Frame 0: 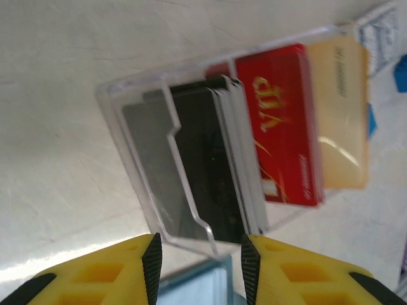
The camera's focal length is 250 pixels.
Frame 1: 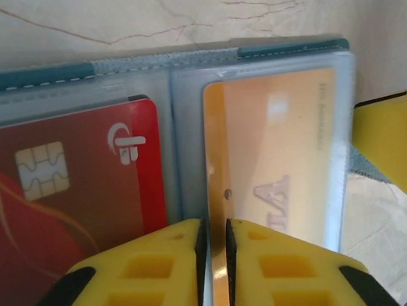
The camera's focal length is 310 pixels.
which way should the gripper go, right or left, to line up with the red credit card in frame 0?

right

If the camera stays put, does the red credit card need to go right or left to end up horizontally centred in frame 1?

right

